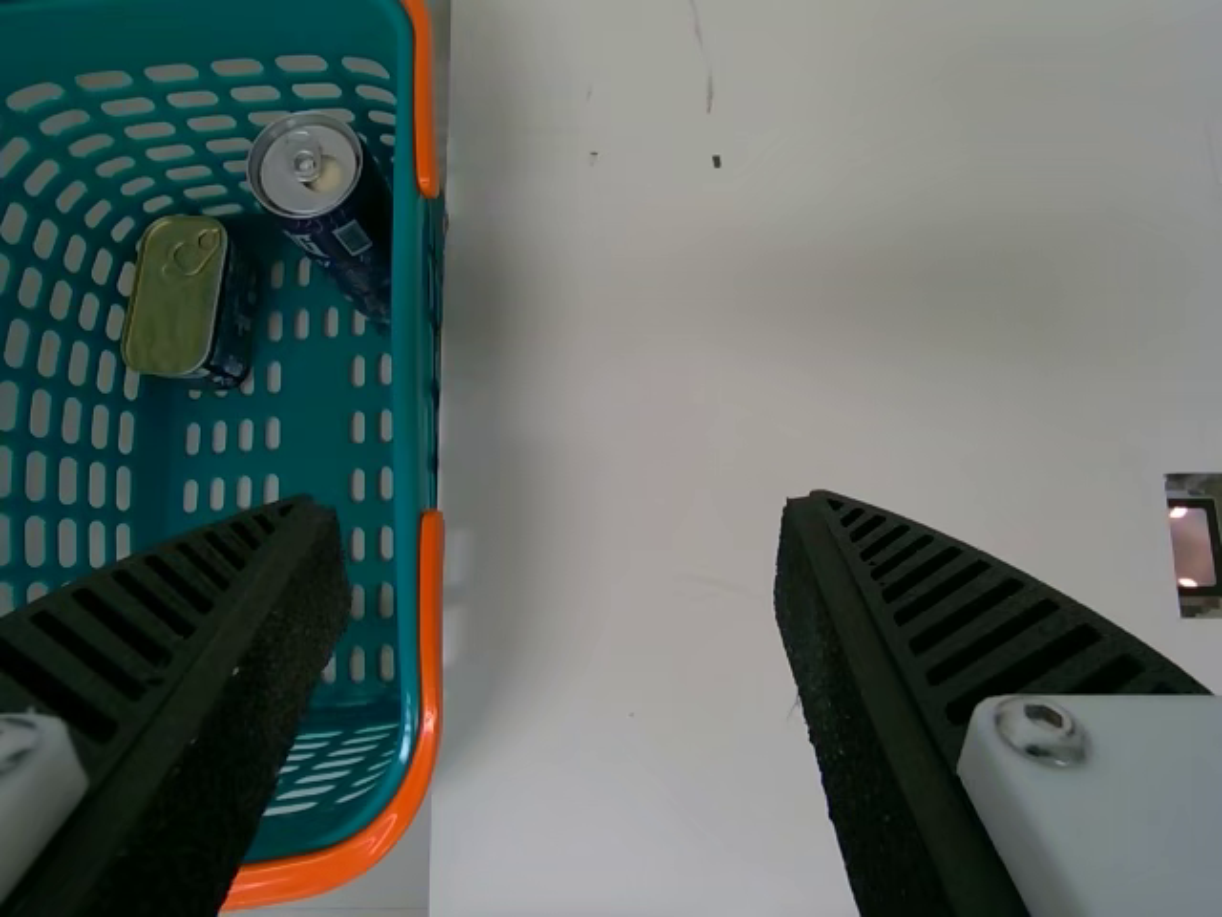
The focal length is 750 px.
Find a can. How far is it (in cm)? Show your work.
Location: (312, 176)
Opposite edges: (299, 247), (383, 177)
Span in pixels = sqrt((383 - 299)^2 + (247 - 177)^2) = 109 px
Real span: about 5.3 cm
Distance = focal length * real span / span in pixels = 750 * 5.3 / 109 = 36.5 cm
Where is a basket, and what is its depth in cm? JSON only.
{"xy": [138, 104], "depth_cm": 38.8}
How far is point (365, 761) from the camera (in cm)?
35.5
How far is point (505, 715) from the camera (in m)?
0.309
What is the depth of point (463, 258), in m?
0.346
